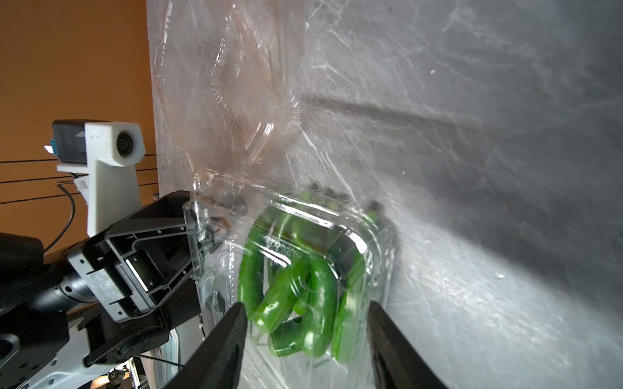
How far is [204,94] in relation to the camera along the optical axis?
29.5cm

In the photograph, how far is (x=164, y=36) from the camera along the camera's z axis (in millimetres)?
365

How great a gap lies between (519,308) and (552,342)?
0.051 ft

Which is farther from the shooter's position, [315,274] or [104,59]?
[104,59]

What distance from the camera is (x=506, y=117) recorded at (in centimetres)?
9.8

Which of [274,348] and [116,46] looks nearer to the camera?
[274,348]

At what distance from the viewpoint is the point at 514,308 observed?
0.348 feet

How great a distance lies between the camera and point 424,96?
119 millimetres

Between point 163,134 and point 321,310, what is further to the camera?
point 163,134

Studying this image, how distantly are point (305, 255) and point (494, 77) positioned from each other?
0.422ft

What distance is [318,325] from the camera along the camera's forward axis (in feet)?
0.449

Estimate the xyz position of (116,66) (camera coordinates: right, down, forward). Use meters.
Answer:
(-0.377, -0.231, 0.435)

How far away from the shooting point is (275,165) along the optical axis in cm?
21.3

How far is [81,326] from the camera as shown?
288 millimetres

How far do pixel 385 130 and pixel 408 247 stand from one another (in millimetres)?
70

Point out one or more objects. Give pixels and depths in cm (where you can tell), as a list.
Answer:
- peppers (304, 286): 14.2 cm
- empty clear container (236, 101)

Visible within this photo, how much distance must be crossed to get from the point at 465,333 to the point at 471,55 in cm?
13.6

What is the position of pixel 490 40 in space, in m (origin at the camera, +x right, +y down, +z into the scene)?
(0.083, -0.063, 0.098)
